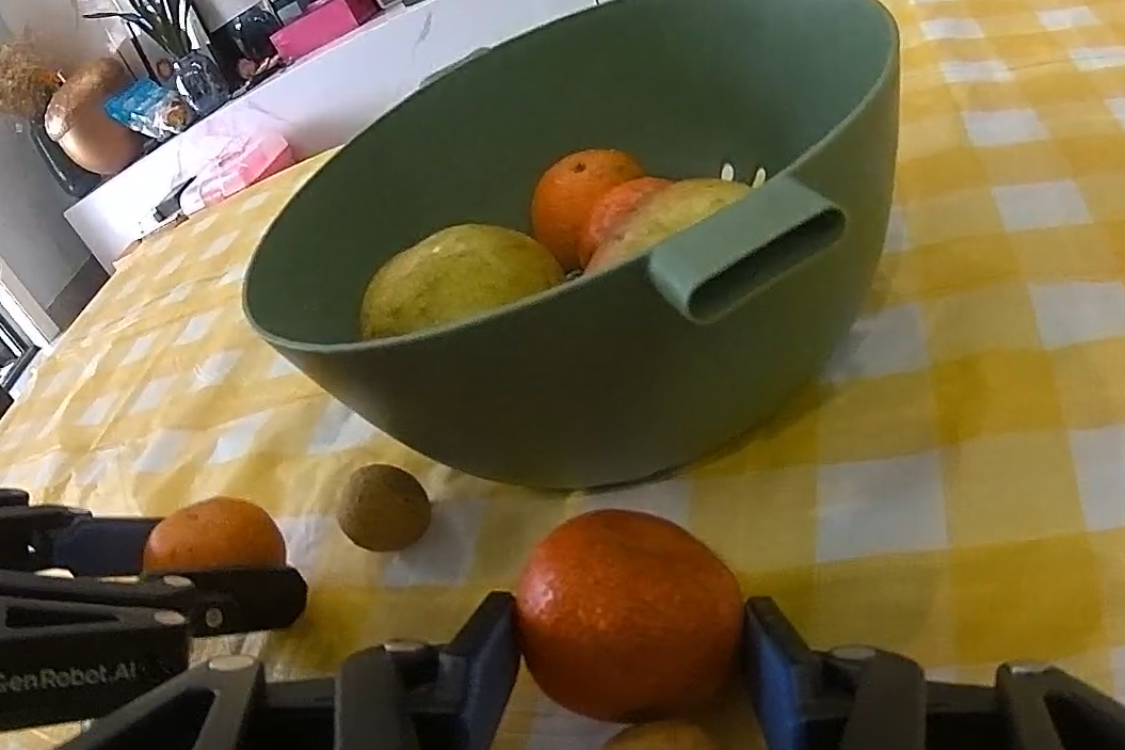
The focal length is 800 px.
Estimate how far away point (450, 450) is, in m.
0.188
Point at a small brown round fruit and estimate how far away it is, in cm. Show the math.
Position in the image: (384, 507)
Endpoints: (343, 482), (423, 536)
Span in the image = √((423 − 343)² + (536 − 482)²) = 97 px
Physical span ≈ 2.8 cm
Distance from the camera = focal length × physical span / span in the image = 800 × 2.8 / 97 = 23.1 cm
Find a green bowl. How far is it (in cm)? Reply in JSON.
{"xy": [539, 389], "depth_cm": 15.7}
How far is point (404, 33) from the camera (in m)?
1.586
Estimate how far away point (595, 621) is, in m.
0.126
